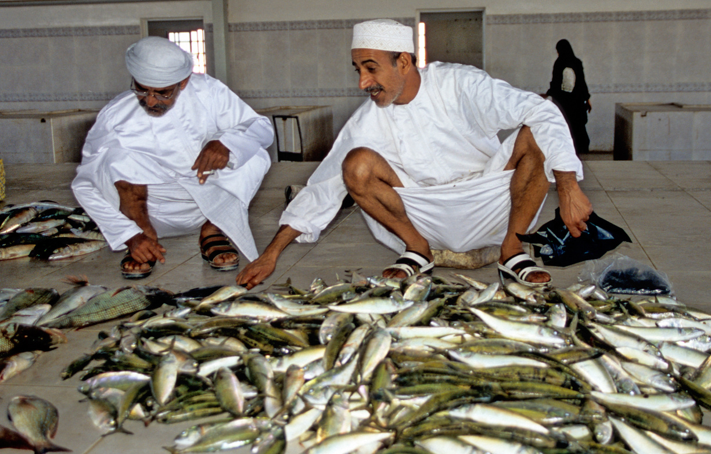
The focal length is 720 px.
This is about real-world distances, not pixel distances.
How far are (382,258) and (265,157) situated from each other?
92cm

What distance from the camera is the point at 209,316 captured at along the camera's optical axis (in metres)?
2.63

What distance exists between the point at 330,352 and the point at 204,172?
5.46 feet

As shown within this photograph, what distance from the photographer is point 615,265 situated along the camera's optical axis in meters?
3.04

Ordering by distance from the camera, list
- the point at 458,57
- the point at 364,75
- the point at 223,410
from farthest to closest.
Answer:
the point at 458,57
the point at 364,75
the point at 223,410

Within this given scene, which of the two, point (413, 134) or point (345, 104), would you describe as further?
point (345, 104)

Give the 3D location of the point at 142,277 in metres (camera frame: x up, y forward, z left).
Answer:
(-0.24, 3.49, 1.01)

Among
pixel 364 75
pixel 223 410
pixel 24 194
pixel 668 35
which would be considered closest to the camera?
pixel 223 410

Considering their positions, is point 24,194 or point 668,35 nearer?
point 24,194

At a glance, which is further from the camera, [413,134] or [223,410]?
[413,134]

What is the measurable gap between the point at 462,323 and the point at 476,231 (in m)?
1.06

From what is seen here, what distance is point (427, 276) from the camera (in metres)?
2.86

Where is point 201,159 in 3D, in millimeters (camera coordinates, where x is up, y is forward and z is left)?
(324, 3515, 740)

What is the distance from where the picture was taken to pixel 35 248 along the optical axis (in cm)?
400

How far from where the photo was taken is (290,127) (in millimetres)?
8465

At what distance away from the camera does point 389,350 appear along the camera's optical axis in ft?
6.95

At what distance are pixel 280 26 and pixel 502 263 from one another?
311 inches

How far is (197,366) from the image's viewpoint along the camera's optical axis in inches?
83.9

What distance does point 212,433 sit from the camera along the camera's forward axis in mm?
1835

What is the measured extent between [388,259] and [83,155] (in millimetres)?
1704

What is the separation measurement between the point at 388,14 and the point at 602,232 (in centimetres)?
773

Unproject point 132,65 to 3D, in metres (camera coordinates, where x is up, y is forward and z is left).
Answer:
(0.79, 3.57, 1.08)

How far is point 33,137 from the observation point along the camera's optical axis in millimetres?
8748
